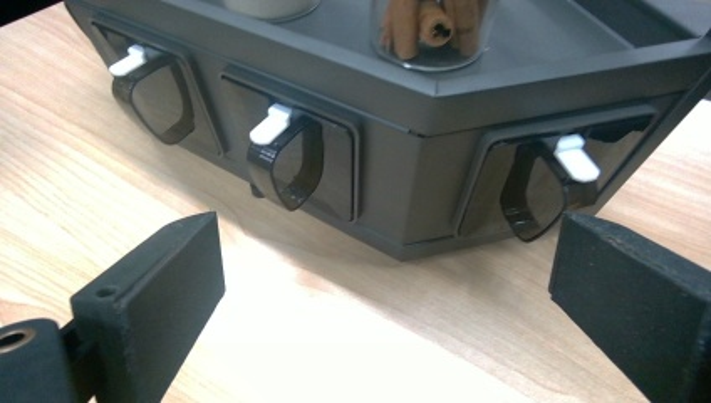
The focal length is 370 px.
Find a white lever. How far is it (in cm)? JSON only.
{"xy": [574, 158], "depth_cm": 14.8}
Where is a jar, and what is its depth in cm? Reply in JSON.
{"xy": [428, 32], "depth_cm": 14.5}
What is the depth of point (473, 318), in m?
0.19
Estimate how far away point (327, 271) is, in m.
0.21
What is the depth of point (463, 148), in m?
0.15
